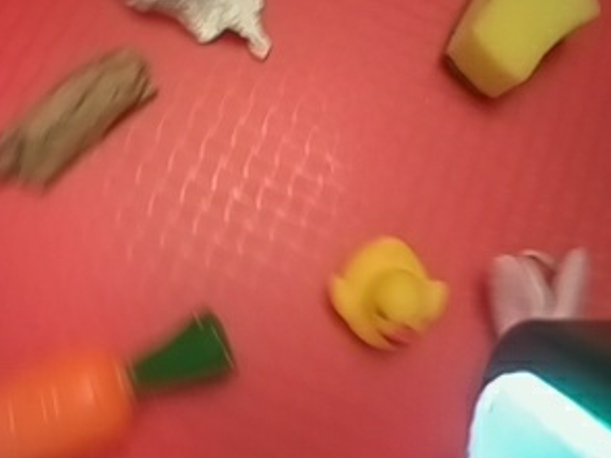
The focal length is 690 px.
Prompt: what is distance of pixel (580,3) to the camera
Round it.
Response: 24 cm.

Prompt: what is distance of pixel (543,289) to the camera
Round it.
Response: 24 cm.

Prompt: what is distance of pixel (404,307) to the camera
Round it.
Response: 22 cm.

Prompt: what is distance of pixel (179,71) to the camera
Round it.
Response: 23 cm.

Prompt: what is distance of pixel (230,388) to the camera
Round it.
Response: 22 cm.

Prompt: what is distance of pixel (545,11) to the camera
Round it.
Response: 23 cm.

